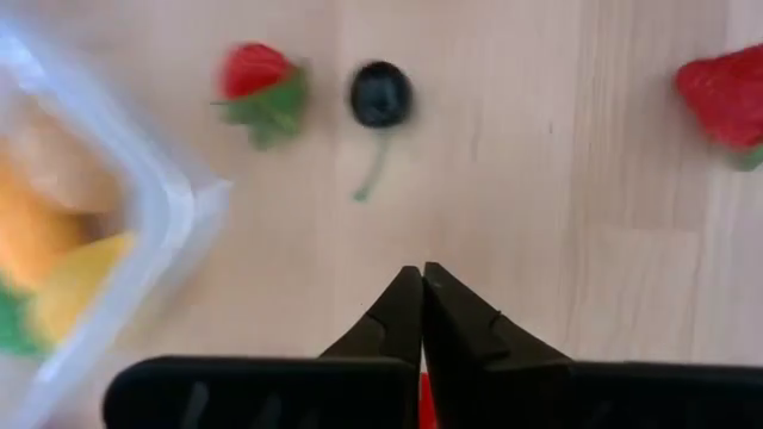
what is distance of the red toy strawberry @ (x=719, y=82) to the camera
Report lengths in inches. 4.8 inches
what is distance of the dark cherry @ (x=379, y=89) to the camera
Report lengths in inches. 5.5 inches
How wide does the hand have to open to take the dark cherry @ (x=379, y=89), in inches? 0.9 inches
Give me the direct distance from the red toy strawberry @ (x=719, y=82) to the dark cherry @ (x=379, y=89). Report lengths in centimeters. 11.0 centimeters
